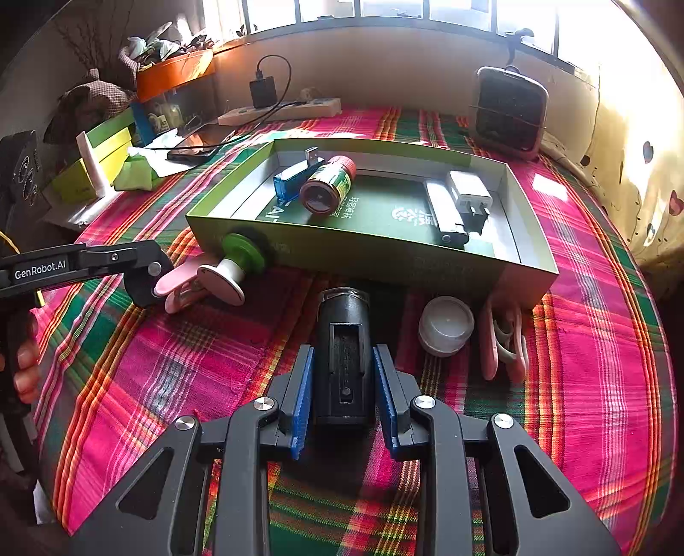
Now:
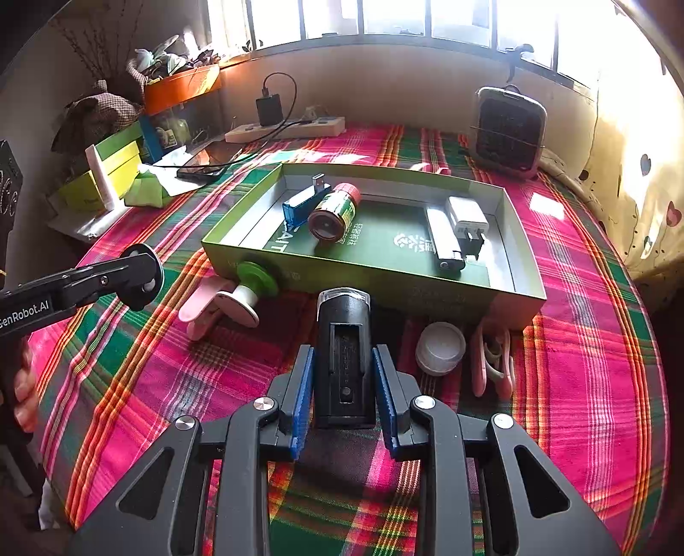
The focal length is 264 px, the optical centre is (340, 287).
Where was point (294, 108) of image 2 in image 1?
[288, 90]
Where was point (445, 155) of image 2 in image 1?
[444, 134]
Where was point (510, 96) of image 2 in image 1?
[511, 76]
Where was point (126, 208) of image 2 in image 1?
[117, 194]
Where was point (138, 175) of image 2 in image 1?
[127, 159]
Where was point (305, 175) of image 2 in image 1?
[298, 150]
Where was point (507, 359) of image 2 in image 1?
[519, 338]
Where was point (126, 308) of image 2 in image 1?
[111, 291]
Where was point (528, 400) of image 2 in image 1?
[540, 385]
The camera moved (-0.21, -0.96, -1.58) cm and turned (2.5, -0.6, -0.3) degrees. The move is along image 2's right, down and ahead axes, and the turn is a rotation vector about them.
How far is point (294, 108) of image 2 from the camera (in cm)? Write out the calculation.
In image 1: (288, 90)
Lens distortion: too large to triangulate
Depth ≈ 52.1 cm
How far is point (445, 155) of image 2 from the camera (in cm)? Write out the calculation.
In image 1: (444, 134)
Lens distortion: too large to triangulate
Depth ≈ 36.4 cm
